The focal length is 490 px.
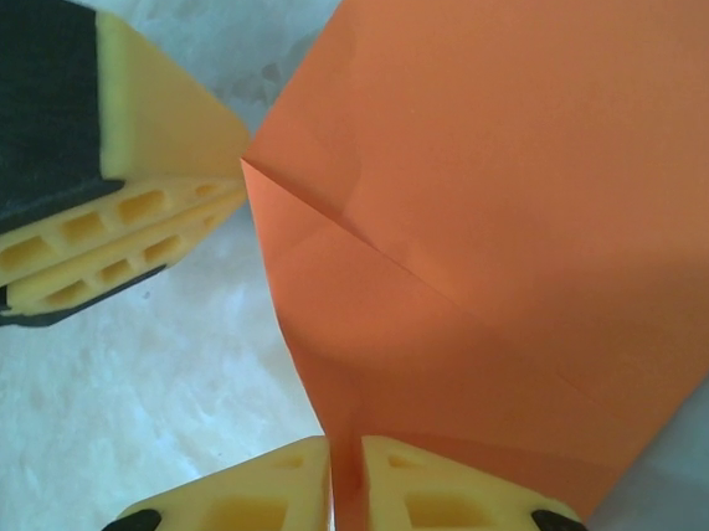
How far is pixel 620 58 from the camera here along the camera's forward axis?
0.120m

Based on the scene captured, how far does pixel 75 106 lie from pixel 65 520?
9.82 inches

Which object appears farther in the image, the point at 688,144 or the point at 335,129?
the point at 335,129

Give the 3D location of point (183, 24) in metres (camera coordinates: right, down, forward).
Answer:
(-0.094, -0.132, 0.266)

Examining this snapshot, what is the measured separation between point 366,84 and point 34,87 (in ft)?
0.305

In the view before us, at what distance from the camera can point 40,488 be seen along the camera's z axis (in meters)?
0.266

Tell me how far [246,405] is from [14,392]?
228mm

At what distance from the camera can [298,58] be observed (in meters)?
0.200

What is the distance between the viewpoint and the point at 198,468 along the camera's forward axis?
0.189 metres

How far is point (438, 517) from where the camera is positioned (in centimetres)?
7.1

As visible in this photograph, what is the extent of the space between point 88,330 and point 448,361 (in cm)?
22.2

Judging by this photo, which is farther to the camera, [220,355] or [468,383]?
[220,355]

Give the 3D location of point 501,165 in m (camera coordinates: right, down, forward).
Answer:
(0.038, -0.026, 0.128)

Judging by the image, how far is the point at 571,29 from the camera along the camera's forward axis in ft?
0.411

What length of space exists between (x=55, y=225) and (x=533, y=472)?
0.112 metres

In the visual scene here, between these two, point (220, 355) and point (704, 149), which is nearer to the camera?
point (704, 149)

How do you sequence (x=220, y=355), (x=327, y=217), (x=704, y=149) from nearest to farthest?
(x=704, y=149) < (x=327, y=217) < (x=220, y=355)

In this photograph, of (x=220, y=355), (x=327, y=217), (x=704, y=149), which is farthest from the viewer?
(x=220, y=355)

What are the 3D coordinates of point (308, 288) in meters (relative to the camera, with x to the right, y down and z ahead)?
(-0.013, 0.007, 0.138)

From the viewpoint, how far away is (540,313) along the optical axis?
12.1cm

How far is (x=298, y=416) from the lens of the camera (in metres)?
0.163

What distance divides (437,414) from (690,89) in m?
0.097

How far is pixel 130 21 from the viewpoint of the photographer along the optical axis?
0.311 metres
